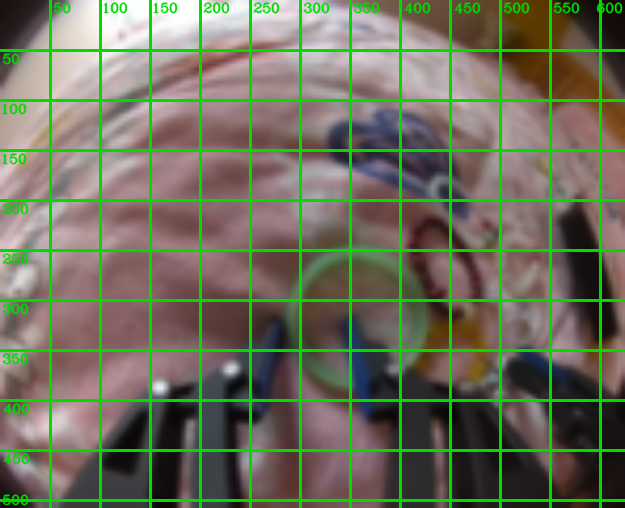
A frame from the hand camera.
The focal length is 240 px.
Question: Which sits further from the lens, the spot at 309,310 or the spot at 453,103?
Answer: the spot at 453,103

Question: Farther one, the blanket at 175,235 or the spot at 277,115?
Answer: the spot at 277,115

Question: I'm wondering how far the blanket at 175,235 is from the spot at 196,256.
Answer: 2.0cm

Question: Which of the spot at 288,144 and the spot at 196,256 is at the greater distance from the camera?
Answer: the spot at 288,144

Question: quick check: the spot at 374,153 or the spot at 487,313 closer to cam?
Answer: the spot at 487,313

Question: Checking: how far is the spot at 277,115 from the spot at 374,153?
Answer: 8.0cm

